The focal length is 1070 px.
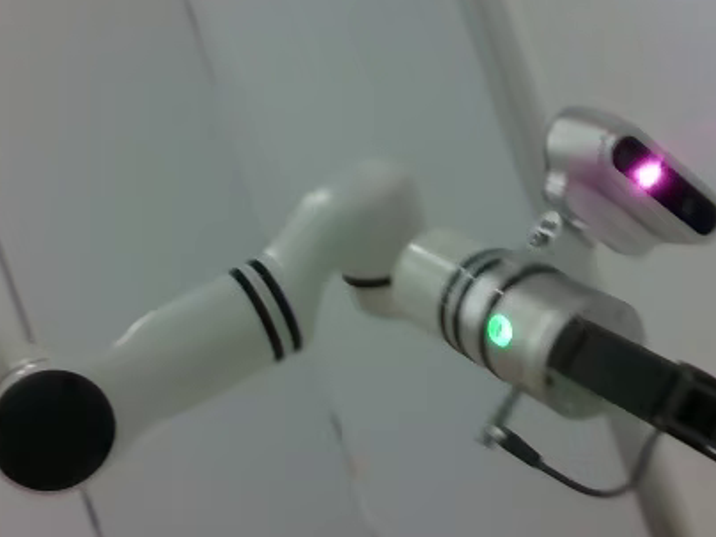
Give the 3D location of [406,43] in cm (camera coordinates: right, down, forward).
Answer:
(7.1, -33.1, 158.2)

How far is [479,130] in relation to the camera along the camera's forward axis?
156.8 cm

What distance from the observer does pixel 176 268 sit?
5.358ft

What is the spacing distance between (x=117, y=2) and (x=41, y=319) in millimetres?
496

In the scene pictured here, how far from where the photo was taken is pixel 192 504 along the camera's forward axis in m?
1.612

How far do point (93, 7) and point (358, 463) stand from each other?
80.3 cm

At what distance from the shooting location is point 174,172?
5.372 feet

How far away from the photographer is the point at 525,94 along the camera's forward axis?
1.478 meters

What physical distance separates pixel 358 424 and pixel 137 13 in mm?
711

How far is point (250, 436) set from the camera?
1.624 metres

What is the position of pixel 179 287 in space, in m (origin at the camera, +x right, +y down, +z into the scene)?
(-0.271, 0.030, 1.632)

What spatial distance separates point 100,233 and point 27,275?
0.125m

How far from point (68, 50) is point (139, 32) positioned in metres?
0.111

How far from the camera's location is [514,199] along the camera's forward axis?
5.125 feet

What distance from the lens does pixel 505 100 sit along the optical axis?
61.44 inches

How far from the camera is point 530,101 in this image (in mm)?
1462

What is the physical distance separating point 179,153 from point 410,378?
49.0 centimetres

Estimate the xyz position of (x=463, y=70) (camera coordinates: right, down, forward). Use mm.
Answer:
(154, -289, 1570)
